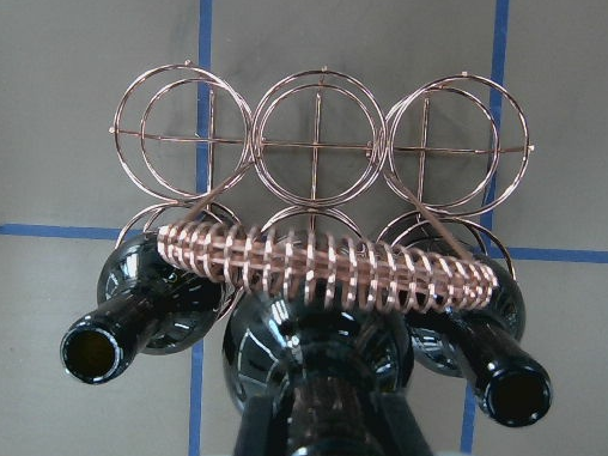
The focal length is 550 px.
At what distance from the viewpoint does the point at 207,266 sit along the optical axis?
0.476ft

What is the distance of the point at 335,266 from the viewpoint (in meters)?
0.143

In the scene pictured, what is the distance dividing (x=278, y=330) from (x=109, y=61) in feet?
1.174

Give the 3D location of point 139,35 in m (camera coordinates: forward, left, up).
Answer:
(0.451, 0.136, 0.159)

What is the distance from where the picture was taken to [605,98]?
0.449 m

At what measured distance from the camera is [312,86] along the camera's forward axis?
1.479 feet

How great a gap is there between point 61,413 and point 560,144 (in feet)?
1.610

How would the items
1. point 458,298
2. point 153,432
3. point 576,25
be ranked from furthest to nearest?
point 153,432 > point 576,25 > point 458,298

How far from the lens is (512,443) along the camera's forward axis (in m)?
0.487

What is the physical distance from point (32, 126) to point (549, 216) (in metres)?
0.441

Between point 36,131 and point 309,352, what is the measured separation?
15.49 inches

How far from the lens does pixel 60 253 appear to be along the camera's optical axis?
47.7 centimetres

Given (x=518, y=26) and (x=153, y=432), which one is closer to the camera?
(x=518, y=26)

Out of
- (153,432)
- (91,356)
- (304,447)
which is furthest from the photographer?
(153,432)

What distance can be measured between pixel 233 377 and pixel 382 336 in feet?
0.179

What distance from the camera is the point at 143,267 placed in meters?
0.298

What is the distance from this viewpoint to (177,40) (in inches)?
17.77

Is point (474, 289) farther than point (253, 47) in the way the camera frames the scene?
No

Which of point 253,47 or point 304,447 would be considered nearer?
point 304,447

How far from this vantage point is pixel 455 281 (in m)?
0.149

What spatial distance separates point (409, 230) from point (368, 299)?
30.2cm

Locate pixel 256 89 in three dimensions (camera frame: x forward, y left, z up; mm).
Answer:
(455, 39, 115)

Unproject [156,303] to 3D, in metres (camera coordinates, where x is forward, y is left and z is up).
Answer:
(0.261, 0.070, -0.036)
